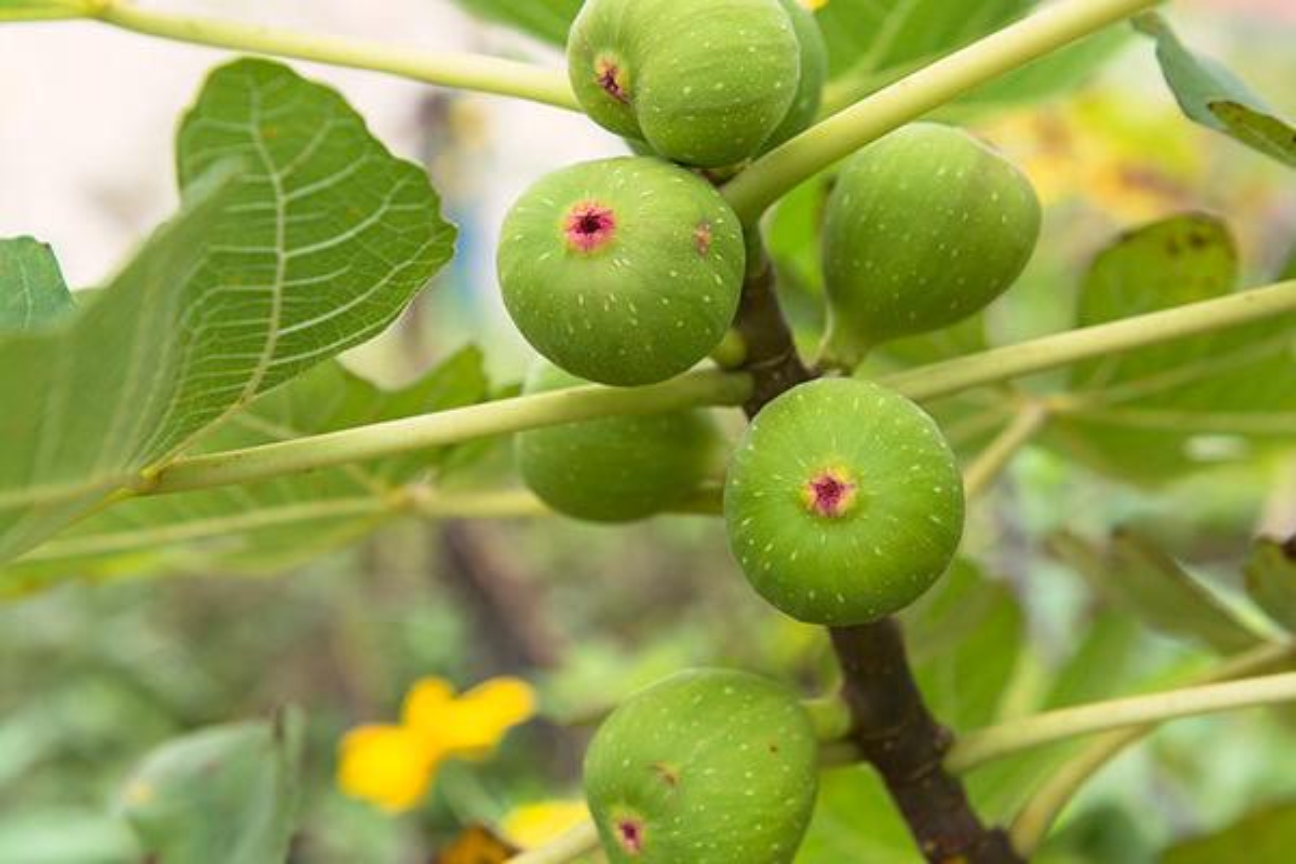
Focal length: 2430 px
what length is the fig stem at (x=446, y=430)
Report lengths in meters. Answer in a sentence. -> At its longest, the fig stem at (x=446, y=430) measures roughly 0.104 m.
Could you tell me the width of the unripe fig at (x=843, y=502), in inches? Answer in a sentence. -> From the image, the width of the unripe fig at (x=843, y=502) is estimated at 1.5 in.
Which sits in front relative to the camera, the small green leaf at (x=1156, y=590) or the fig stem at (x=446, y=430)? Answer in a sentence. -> In the comparison between the small green leaf at (x=1156, y=590) and the fig stem at (x=446, y=430), the closer to the camera is the fig stem.
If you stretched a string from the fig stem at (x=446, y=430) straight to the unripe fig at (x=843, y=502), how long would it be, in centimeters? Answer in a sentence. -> The distance separating the fig stem at (x=446, y=430) and the unripe fig at (x=843, y=502) is roughly 6.9 cm.
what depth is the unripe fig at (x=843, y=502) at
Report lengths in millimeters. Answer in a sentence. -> The distance between the lens and the unripe fig at (x=843, y=502) is 379 mm.
